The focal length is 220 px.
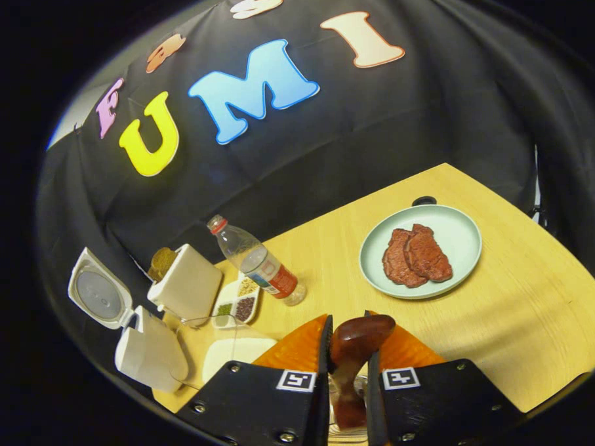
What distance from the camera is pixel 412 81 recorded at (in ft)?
1.369

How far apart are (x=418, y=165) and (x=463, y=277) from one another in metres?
0.487

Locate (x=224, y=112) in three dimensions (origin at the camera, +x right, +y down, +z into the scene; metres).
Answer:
(-0.258, -0.388, 0.559)

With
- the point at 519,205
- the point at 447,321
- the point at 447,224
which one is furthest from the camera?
the point at 519,205

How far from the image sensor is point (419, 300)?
24.0cm

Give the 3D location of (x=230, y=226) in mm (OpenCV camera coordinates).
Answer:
(-109, 6, 329)

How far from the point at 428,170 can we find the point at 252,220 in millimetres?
591

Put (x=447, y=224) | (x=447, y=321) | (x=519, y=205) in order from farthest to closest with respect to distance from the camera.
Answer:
(x=519, y=205) > (x=447, y=224) > (x=447, y=321)

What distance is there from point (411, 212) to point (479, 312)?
0.791 ft

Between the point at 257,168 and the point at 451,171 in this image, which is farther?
the point at 257,168

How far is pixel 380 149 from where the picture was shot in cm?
55.2

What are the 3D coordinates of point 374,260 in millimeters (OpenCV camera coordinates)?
(128, 72, 336)

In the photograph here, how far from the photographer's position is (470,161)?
459 mm

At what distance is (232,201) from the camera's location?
0.707 metres

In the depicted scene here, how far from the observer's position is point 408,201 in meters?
0.428

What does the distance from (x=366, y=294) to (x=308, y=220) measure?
433mm

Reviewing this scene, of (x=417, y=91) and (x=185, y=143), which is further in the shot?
(x=185, y=143)

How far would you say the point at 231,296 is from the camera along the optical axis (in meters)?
0.520

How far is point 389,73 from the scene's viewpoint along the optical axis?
0.424 metres

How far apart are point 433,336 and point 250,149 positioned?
67.3 centimetres

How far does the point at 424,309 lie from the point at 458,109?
62.8 centimetres

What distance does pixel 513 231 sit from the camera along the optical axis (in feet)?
0.660

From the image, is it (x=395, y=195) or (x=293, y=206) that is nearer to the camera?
(x=395, y=195)
